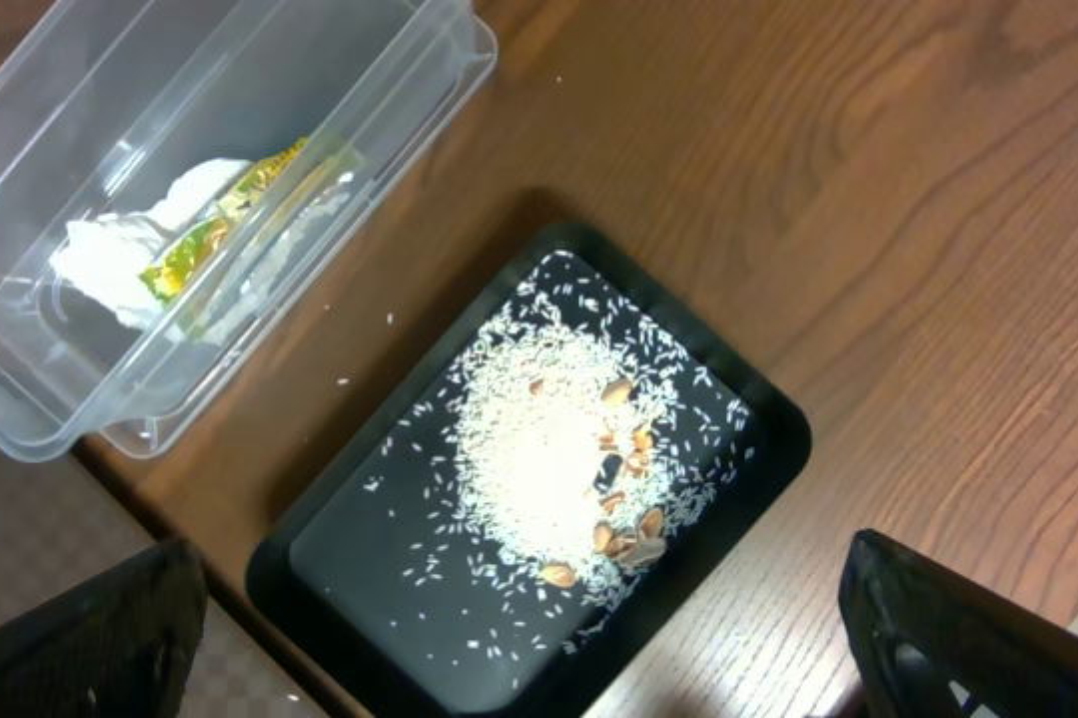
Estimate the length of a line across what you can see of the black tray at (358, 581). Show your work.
True span: about 20.0 cm
Edges: (395, 390), (660, 627)
Span in the image = sqrt((660 - 395)^2 + (627 - 390)^2) = 356 px
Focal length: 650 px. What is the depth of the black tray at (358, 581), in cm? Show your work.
Depth = focal length * true span / span in the image = 650 * 20.0 / 356 = 36.5 cm
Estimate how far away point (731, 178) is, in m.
0.38
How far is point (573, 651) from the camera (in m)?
0.37
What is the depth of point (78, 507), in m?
0.38
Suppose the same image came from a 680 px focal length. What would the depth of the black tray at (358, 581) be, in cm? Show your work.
Depth = focal length * true span / span in the image = 680 * 20.0 / 356 = 38.2 cm
